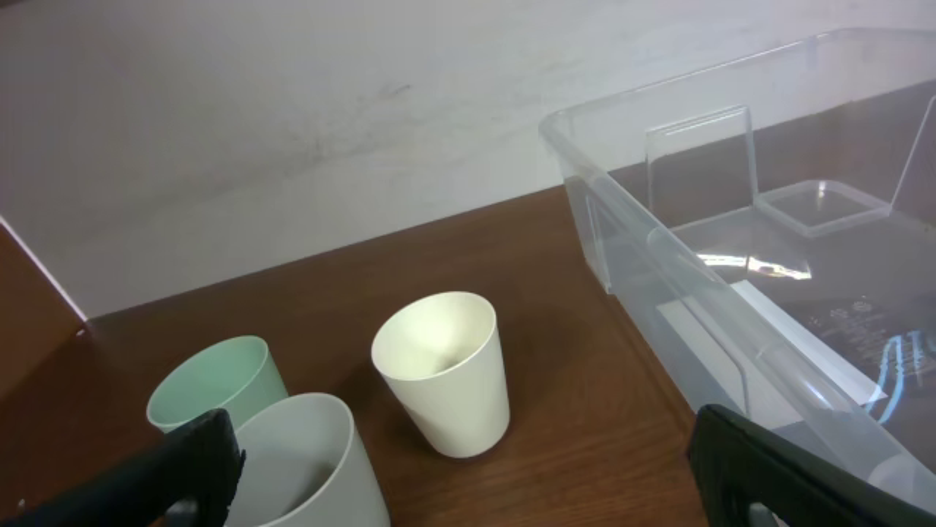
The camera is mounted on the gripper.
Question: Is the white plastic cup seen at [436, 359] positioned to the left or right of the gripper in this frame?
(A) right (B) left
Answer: (B) left

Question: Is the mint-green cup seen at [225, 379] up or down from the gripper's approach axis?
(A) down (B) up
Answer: (A) down

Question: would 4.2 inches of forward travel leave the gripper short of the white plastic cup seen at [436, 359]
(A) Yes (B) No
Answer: (A) Yes

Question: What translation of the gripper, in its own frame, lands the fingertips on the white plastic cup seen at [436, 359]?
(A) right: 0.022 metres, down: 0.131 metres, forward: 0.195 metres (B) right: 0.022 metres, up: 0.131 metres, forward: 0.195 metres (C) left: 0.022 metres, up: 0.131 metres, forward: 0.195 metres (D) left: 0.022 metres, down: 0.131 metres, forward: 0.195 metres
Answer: (D) left: 0.022 metres, down: 0.131 metres, forward: 0.195 metres

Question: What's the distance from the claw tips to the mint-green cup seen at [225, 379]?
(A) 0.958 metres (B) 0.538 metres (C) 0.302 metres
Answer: (C) 0.302 metres

